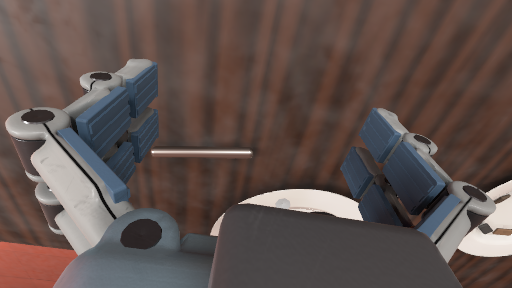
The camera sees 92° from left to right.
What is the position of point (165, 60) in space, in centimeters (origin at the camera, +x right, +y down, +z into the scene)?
(-9.3, -8.6, 25.5)

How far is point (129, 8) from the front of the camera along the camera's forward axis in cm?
22.8

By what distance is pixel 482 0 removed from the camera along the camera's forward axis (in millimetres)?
220

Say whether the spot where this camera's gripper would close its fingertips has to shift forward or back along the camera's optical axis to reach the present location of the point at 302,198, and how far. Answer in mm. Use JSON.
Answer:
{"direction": "forward", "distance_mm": 198}

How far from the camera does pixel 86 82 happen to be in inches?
3.79

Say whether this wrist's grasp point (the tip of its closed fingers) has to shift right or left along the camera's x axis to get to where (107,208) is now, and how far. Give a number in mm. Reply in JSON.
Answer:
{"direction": "left", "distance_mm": 39}

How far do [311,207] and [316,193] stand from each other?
0.032 m

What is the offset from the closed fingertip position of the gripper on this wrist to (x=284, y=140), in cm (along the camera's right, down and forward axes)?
(3.3, 0.9, 16.1)

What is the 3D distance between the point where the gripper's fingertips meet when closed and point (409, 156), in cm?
7.8

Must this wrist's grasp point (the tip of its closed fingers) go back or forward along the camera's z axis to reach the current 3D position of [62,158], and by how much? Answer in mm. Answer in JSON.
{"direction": "back", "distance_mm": 83}

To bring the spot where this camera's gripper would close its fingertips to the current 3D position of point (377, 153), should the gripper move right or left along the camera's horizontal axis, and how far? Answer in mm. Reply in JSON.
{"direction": "right", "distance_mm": 61}

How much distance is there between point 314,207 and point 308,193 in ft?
0.111

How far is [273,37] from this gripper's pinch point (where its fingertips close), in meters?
0.129

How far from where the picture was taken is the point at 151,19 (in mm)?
233

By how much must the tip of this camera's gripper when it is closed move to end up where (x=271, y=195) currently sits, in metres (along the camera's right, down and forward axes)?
(0.019, 0.085, 0.194)

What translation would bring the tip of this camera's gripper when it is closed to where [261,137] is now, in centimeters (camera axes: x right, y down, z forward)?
(0.4, 0.5, 15.9)

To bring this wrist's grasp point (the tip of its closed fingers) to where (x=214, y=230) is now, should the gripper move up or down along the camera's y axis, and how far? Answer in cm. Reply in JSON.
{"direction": "down", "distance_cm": 15.0}

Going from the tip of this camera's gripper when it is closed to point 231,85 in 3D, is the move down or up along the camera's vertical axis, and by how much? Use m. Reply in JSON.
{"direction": "up", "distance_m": 0.050}

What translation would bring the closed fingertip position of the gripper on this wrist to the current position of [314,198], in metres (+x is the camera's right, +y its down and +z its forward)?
(0.079, 0.090, 0.198)

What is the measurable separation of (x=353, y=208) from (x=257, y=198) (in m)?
0.140
